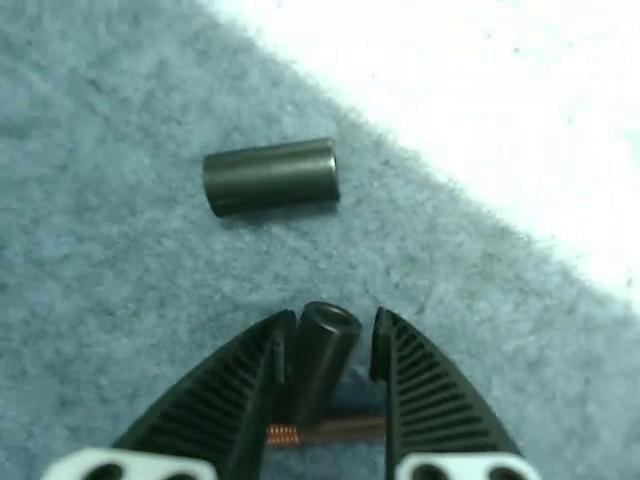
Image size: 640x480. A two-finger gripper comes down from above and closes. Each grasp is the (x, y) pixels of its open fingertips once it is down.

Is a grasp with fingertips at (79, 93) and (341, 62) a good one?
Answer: No

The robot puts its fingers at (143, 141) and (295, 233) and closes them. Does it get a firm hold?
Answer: No

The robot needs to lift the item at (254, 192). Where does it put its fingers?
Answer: [[265, 101], [288, 243]]

